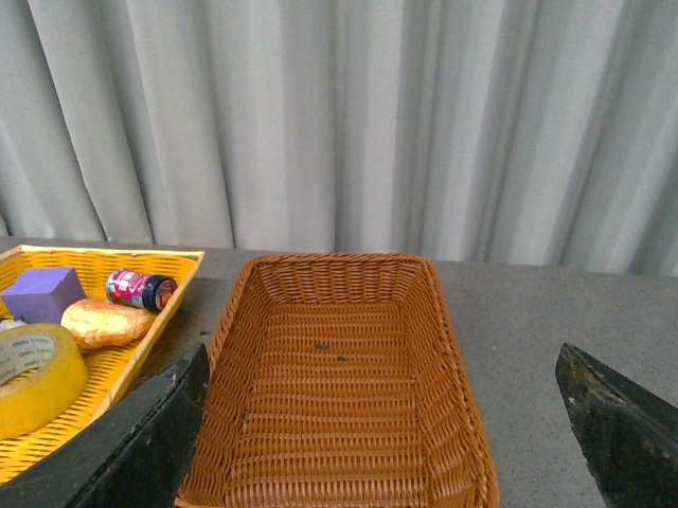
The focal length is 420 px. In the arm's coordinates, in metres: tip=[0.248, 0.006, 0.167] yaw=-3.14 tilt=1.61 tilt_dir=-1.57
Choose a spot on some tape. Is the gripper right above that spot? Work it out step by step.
Tape: at (32, 375)
Where the gripper would land: below the picture
Gap right in the picture ≈ -0.306 m
Gap up in the picture ≈ 0.217 m
Picture right, in the arm's axes = (cos(yaw), sin(yaw)) = (cos(-3.14), sin(-3.14)) = (-1.000, -0.002)
Picture up, in the arm's axes = (-sin(yaw), cos(yaw)) = (0.002, -1.000)
Move = gap right × picture right + gap up × picture up = -0.306 × (-1.000, -0.002) + 0.217 × (0.002, -1.000) = (0.306, -0.216) m
Target = tip + move = (0.248, 0.006) + (0.306, -0.216) = (0.554, -0.210) m
Length of the move = √(0.306² + (-0.216)²) = 0.375 m
Lined up (within 0.02 m)? 0.375 ≥ 0.02, so no
